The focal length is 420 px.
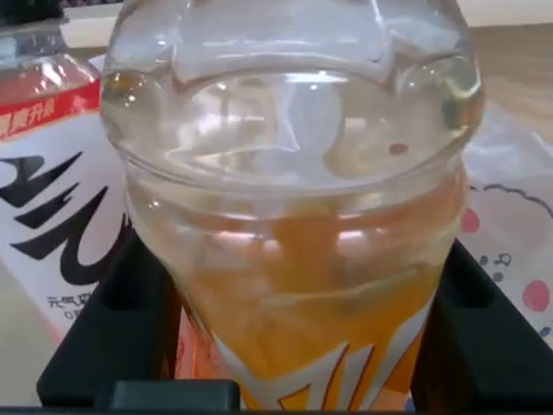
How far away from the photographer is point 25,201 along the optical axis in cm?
10.2

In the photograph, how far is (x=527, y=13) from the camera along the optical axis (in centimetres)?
19.4

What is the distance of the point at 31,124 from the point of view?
0.320ft

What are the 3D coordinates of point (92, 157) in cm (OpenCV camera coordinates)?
(-4.7, -1.3, 10.5)

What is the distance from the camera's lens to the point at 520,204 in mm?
133

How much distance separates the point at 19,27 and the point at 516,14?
7.97 inches

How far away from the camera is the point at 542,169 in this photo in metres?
0.13

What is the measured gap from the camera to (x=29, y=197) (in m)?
0.10

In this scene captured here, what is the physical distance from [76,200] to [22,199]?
0.50 inches

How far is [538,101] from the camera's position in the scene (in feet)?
0.96

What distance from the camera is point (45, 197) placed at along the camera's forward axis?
0.337ft

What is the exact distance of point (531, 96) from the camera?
291 mm

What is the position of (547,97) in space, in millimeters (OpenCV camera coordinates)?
(181, -74, 290)

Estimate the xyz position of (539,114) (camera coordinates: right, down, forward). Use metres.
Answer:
(0.180, -0.064, 0.297)
